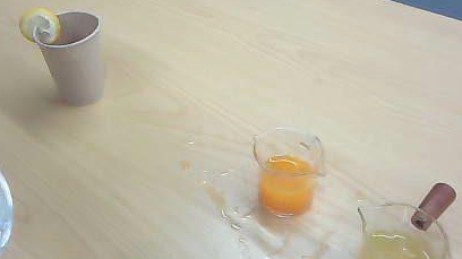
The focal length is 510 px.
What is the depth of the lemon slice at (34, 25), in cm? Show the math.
Actual size ≈ 4.5 cm
Endpoints: (19, 25), (60, 25)
Size in pixels = 60 - 19 = 41 px
Distance = focal length * actual size / size in pixels = 510 * 4.5 / 41 = 56.0 cm
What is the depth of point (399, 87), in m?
0.604
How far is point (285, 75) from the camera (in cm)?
63.5
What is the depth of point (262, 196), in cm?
47.5
